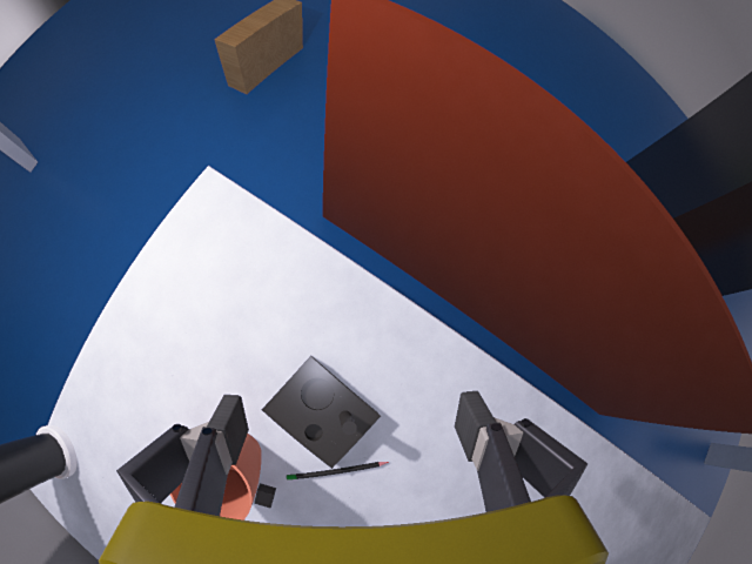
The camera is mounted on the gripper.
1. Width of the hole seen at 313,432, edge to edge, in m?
roughly 0.022 m
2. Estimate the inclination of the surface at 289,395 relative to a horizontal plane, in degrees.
roughly 0°
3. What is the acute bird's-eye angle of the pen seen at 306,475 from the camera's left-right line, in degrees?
roughly 10°
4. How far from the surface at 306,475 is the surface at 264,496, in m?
roughly 0.061 m
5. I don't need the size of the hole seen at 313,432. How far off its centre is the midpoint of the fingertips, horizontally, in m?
roughly 0.075 m
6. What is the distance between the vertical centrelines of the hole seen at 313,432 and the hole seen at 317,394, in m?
roughly 0.048 m
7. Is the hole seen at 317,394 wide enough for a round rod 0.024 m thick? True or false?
true
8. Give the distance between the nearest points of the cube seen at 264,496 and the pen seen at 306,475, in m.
roughly 0.021 m
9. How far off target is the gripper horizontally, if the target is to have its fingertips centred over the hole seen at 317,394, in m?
roughly 0.030 m
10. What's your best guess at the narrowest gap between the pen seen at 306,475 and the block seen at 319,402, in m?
roughly 0.011 m
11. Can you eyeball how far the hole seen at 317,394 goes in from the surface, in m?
roughly 0.007 m
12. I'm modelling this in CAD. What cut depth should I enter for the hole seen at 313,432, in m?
roughly 0.014 m
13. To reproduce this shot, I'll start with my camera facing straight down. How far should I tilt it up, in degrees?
roughly 15°
